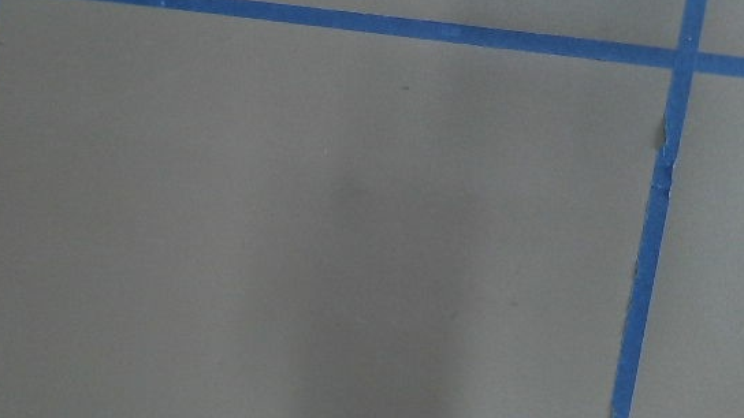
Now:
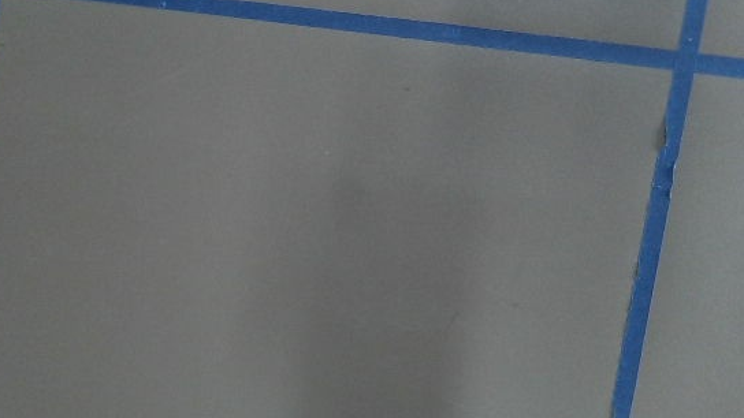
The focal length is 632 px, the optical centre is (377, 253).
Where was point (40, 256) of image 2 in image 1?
[38, 255]
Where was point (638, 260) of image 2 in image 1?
[637, 259]
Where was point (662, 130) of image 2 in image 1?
[661, 129]
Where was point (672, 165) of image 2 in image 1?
[671, 164]
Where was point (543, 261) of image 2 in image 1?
[542, 260]
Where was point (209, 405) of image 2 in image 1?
[208, 404]
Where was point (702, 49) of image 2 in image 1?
[701, 48]
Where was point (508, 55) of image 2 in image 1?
[507, 54]
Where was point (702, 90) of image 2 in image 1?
[701, 89]
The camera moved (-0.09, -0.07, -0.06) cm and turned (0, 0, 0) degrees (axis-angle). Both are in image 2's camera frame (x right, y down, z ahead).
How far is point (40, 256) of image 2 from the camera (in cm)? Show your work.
In image 1: (38, 255)
Lens distortion: small
With the camera's turn undone = (38, 255) rotated by (0, 0, 0) degrees = (38, 255)
Parallax in x = 38 − 40 = -2 px, too small to triangulate
Depth by eye ≈ 37.3 cm
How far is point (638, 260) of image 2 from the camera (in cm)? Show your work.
In image 1: (637, 259)
Lens distortion: small
With the camera's turn undone = (637, 259) rotated by (0, 0, 0) degrees = (637, 259)
Parallax in x = 637 − 638 = -1 px, too small to triangulate
Depth by eye ≈ 32.4 cm
